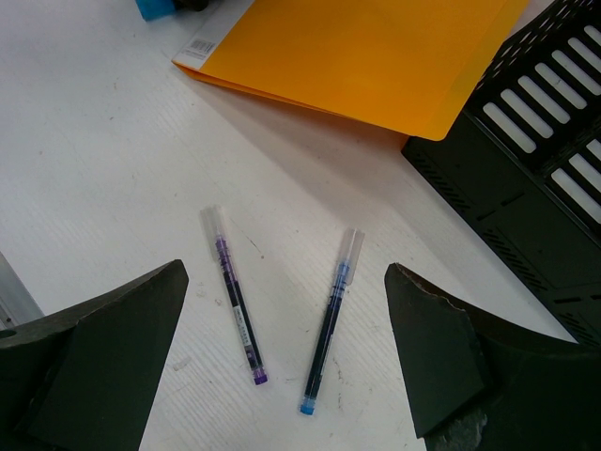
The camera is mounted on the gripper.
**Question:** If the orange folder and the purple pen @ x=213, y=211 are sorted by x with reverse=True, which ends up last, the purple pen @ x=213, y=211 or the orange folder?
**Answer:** the purple pen

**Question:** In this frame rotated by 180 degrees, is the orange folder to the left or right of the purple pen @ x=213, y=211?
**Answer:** left

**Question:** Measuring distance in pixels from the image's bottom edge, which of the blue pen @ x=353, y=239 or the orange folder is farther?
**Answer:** the orange folder

